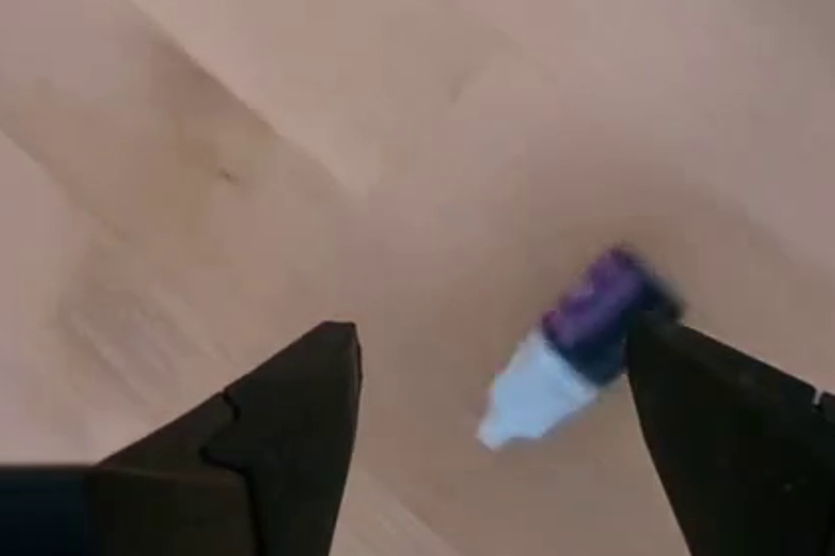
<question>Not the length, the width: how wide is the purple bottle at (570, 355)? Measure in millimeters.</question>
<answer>It measures about 17 mm.</answer>
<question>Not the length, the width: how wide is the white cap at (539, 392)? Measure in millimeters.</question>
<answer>It measures about 16 mm.</answer>
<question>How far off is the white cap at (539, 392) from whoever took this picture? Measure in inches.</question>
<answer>That's 5.3 in.</answer>
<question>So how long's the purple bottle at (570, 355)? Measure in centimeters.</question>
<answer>Estimated 5.1 cm.</answer>
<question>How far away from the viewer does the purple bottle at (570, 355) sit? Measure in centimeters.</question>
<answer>About 12.8 cm from the camera.</answer>
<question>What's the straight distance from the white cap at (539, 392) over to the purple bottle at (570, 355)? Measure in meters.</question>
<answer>Just about 0.012 m.</answer>
